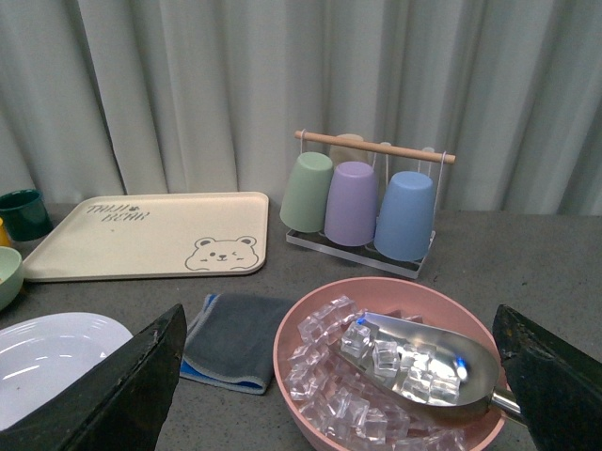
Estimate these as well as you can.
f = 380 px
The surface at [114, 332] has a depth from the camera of 17.1 in.
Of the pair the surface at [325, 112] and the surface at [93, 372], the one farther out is the surface at [325, 112].
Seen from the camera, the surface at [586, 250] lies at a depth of 24.9 in.
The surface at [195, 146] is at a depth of 28.1 in.
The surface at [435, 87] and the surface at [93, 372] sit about 27.5 in from each other.
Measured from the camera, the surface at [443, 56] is 24.5 in away.
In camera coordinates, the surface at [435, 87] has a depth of 25.7 in.
